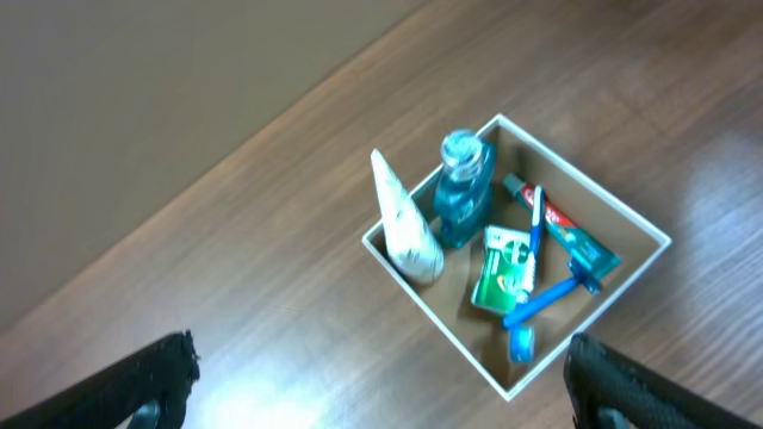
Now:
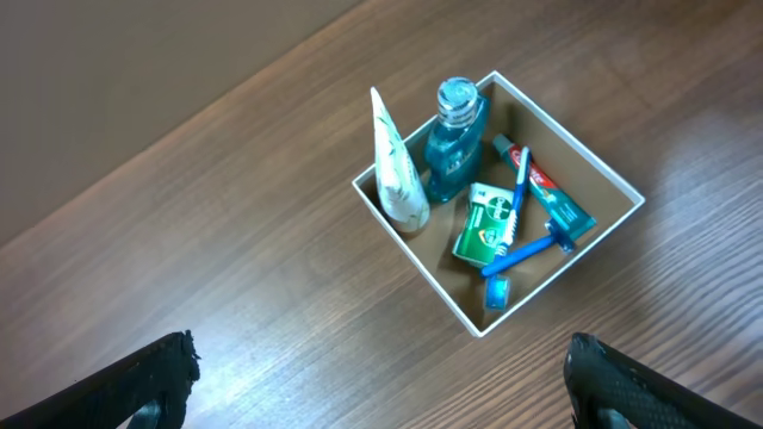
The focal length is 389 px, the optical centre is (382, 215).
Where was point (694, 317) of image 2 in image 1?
[742, 359]
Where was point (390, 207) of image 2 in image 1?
[401, 262]
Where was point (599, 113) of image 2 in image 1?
[611, 145]
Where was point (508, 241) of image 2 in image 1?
[528, 287]
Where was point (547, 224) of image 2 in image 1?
[569, 264]
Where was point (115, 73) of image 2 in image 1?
[128, 142]
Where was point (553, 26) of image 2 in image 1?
[555, 60]
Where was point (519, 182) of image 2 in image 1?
[534, 224]
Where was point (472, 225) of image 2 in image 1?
[489, 271]
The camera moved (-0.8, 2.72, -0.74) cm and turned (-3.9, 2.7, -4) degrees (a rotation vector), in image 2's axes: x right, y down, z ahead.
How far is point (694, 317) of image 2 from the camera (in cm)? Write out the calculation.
Same point in image 1: (742, 359)
Lens distortion: small
Corrected for the turn = (742, 359) rotated by (3.9, -2.7, 4) degrees = (692, 347)
Shift in y = 347 - 317 = 30 px
Pixels from centre = 347 - 215 = 132 px
Depth = (focal length * move down - pixels from centre * move ahead) / shift = (389 * 2.72 - 132 * (-0.74)) / 30 = (1058.08 - (-97.68)) / 30 = 1155.76 / 30 = 38.5 cm
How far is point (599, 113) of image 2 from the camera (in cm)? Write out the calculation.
Same point in image 1: (611, 145)
Lens distortion: small
Corrected for the turn = (611, 145) rotated by (3.9, -2.7, 4) degrees = (595, 135)
Shift in y = 135 - 113 = 22 px
Pixels from centre = 135 - 215 = -80 px
Depth = (focal length * move down - pixels from centre * move ahead) / shift = (389 * 2.72 - (-80) * (-0.74)) / 22 = (1058.08 - 59.2) / 22 = 998.88 / 22 = 45.4 cm
